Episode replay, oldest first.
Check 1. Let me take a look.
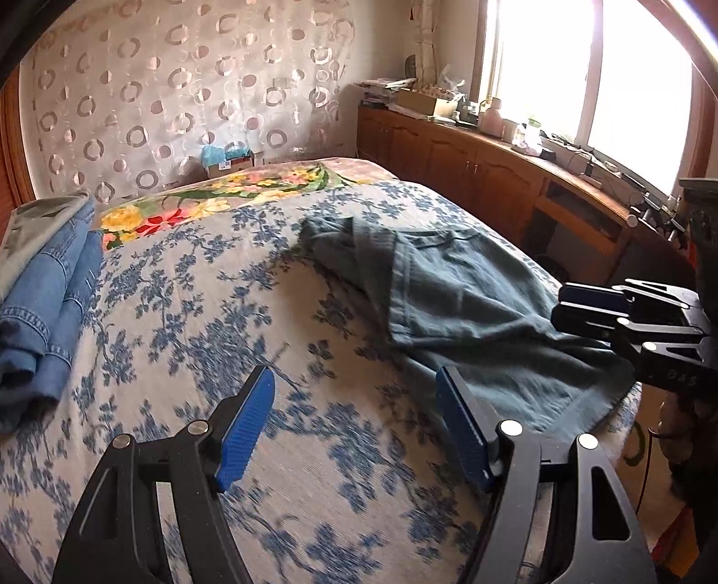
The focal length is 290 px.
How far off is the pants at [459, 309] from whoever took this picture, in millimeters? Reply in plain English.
It's 202 mm away.

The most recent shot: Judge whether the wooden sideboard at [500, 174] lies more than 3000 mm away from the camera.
No

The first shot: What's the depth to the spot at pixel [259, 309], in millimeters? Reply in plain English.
220 mm.

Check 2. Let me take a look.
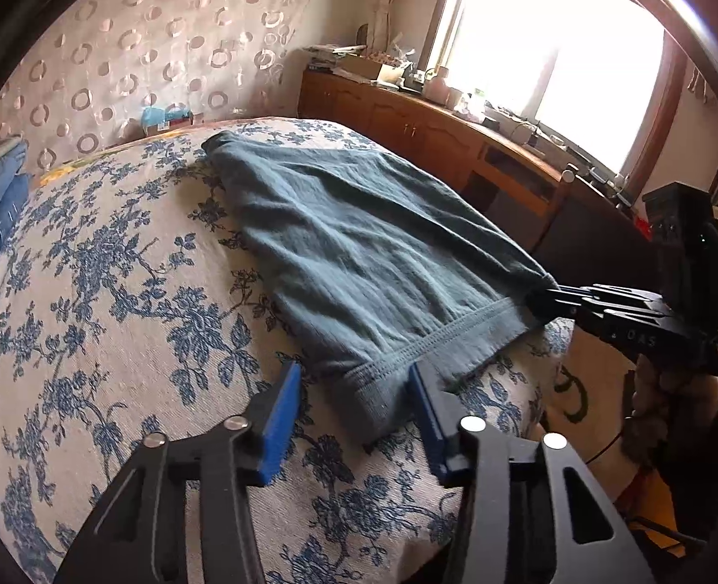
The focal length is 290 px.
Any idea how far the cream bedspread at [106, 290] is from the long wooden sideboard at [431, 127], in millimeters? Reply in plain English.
They're about 1413 mm apart.

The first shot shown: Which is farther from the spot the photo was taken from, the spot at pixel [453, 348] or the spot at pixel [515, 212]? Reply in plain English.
The spot at pixel [515, 212] is further away.

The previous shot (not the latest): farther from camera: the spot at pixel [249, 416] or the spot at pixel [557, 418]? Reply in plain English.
The spot at pixel [557, 418] is further.

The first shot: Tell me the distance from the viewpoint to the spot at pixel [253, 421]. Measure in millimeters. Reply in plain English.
Around 86 mm.

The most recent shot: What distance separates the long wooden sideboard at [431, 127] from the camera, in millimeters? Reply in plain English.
About 1189 mm.

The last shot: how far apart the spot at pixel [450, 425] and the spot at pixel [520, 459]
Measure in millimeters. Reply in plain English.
My estimate is 24 mm.

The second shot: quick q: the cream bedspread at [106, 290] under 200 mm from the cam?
Yes

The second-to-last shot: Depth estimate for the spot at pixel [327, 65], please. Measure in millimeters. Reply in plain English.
I'd estimate 1468 mm.

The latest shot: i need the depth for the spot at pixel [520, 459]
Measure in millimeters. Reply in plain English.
Depth: 61 mm.

